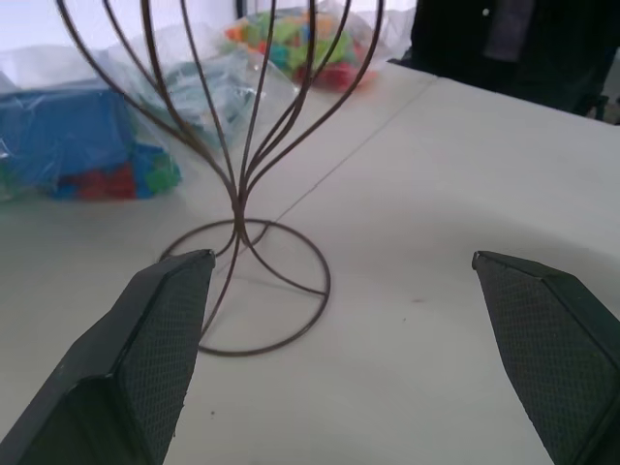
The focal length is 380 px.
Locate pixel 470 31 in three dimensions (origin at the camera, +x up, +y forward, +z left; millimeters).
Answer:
(440, 813, -349)

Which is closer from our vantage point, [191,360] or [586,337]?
[586,337]

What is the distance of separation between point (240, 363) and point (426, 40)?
0.863 meters

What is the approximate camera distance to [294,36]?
655mm

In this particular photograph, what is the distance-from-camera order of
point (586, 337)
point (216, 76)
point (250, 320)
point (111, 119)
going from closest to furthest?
1. point (586, 337)
2. point (250, 320)
3. point (111, 119)
4. point (216, 76)

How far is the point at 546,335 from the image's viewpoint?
0.237ft

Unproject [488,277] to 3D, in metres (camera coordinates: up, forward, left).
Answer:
(-0.011, 0.095, -0.045)

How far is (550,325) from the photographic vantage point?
0.234 feet

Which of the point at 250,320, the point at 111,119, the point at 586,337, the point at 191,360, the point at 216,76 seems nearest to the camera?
the point at 586,337

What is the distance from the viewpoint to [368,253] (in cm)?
36.0

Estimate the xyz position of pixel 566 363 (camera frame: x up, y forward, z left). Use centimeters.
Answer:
(-2.3, 6.7, -4.6)

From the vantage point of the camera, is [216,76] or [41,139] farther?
[216,76]

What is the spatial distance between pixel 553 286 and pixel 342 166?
408 millimetres

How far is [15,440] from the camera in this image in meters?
0.051

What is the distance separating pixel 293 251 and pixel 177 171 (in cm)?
15.5

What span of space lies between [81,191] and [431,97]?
55.6 cm

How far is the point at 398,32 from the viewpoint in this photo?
748 millimetres

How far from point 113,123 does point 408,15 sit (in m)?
0.653

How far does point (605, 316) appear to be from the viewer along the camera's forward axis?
65mm

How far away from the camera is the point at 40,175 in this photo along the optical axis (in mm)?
355

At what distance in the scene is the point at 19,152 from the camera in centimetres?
34.1

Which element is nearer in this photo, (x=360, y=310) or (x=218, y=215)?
(x=360, y=310)

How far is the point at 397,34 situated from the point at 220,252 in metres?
0.631
